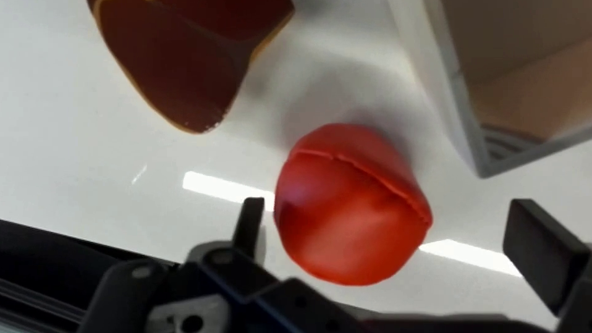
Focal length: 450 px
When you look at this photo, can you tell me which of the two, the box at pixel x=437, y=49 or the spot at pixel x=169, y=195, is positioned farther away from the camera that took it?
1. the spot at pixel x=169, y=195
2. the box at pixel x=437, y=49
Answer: 1. the spot at pixel x=169, y=195
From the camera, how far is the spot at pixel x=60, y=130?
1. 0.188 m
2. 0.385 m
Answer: 1. 0.188 m
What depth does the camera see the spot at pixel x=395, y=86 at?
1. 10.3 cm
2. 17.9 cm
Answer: 2. 17.9 cm
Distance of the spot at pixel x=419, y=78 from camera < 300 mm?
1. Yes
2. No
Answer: 1. Yes
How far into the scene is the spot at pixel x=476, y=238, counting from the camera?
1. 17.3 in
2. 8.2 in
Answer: 2. 8.2 in
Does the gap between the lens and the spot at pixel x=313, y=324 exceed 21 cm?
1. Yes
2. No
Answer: 2. No
